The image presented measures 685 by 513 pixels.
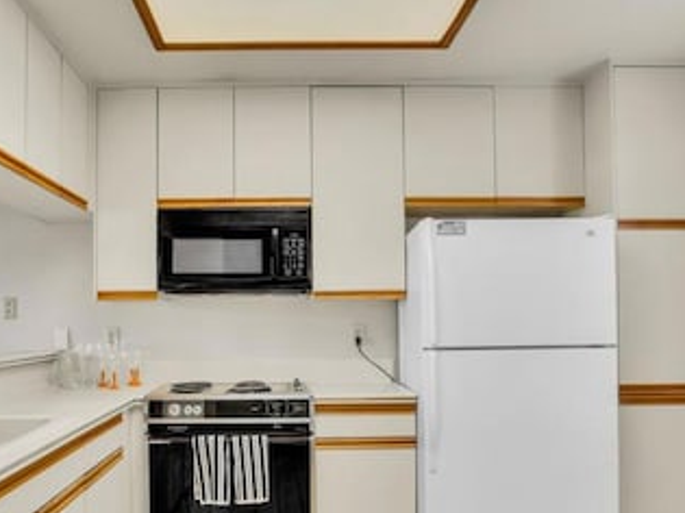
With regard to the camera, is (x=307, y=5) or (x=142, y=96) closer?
(x=307, y=5)

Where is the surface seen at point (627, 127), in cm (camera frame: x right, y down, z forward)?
(131, -59, 317)

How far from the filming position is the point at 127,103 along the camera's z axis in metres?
3.15

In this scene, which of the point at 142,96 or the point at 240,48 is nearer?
the point at 240,48

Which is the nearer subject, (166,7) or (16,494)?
(16,494)

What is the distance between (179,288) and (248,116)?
94 cm

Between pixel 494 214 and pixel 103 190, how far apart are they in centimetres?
212

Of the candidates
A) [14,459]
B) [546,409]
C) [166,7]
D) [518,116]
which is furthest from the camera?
[518,116]

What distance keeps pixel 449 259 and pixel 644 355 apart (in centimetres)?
109

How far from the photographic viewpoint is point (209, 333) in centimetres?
340

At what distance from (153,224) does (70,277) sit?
65cm

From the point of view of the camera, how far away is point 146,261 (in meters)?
3.10

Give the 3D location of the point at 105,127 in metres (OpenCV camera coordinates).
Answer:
(-1.22, -0.65, 3.13)

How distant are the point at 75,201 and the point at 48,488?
1583 mm

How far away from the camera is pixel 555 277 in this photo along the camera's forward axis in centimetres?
280

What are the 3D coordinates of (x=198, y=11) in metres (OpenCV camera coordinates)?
(-0.55, -0.90, 2.35)

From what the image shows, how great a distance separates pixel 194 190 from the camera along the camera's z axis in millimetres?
3136

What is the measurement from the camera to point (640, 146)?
317cm

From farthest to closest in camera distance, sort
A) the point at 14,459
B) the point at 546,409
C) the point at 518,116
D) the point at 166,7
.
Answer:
the point at 518,116 > the point at 546,409 > the point at 166,7 > the point at 14,459

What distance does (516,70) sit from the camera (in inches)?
127

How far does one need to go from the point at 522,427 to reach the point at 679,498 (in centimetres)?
94

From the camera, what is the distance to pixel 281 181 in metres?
3.19

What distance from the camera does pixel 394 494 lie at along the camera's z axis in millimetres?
2823
